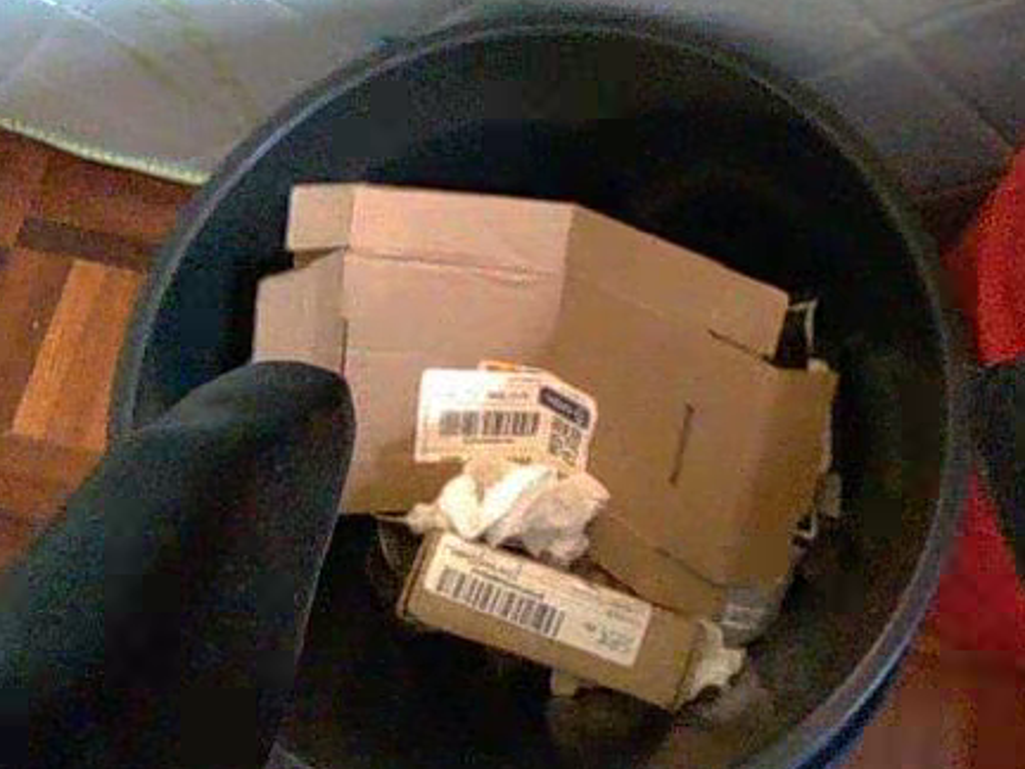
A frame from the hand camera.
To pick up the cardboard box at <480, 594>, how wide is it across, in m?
Roughly 0.040 m.

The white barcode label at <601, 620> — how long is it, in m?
About 0.099 m.

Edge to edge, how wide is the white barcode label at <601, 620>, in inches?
About 1.1 in across.

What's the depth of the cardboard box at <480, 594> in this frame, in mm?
417 mm, roughly.

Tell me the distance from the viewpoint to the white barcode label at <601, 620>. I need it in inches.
Close to 16.7 in.

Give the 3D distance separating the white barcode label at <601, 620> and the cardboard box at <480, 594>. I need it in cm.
It comes to 5.5 cm.

